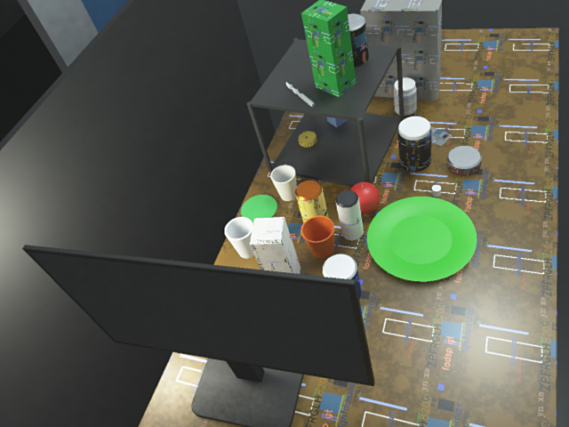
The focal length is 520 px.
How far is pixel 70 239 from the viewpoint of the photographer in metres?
1.289

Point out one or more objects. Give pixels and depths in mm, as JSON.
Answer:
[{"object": "box", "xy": [274, 245], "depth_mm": 1087}, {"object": "cup", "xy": [239, 231], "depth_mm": 1313}, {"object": "gear", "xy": [308, 139], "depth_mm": 1521}]

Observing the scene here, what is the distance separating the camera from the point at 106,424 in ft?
4.926

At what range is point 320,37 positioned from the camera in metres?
1.163

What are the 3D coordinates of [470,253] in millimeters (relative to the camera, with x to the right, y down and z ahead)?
(422, 90, 1176)

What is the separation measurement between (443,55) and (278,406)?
1223 mm

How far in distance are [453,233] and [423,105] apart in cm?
48.9

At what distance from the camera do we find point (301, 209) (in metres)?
1.282

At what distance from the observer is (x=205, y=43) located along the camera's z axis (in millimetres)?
1780

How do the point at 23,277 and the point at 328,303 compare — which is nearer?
the point at 328,303

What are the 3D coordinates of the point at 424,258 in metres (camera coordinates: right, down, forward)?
(0.324, 0.104, 1.204)

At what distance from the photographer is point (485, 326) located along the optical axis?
1.073 meters

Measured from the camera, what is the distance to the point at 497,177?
1317mm

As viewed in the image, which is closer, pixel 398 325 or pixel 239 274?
pixel 239 274

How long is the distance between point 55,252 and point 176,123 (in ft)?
3.004

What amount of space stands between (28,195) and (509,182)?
114.2 cm

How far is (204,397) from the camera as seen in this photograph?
1091 mm

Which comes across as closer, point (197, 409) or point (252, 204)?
point (197, 409)
